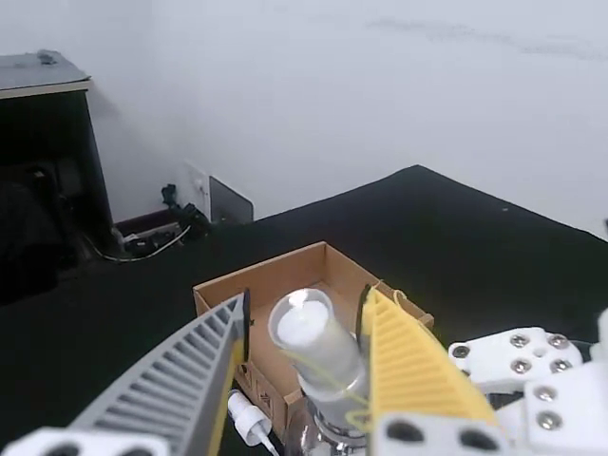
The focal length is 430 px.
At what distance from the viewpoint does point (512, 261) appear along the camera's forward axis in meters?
0.549

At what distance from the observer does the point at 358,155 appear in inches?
35.75

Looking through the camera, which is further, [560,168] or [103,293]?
[560,168]

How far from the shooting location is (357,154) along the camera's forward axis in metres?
0.909

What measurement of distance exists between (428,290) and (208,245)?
0.928 feet

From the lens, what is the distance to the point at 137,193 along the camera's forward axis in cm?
168.1

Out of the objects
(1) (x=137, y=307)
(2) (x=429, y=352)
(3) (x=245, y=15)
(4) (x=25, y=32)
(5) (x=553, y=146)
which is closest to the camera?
(2) (x=429, y=352)

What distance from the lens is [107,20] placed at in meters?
1.395

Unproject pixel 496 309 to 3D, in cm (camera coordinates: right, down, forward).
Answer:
(22.1, 9.4, 47.1)

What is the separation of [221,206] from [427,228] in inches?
37.35

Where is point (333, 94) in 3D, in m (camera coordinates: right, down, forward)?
(0.084, -0.268, 0.899)

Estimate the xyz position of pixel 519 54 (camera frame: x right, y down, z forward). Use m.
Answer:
(0.321, -0.240, 0.616)

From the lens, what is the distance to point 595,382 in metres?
0.108

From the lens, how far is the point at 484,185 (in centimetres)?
72.3

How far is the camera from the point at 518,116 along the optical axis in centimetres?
64.6

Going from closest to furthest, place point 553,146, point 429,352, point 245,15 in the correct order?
point 429,352
point 553,146
point 245,15

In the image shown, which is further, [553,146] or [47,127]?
[47,127]

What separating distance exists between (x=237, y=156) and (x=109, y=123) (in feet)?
1.895

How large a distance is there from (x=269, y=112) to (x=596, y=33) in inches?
27.59

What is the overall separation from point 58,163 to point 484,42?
1.381 meters

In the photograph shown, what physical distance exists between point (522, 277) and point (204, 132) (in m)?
1.069

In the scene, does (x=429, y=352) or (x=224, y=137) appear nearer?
(x=429, y=352)

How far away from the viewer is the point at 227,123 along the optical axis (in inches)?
49.12
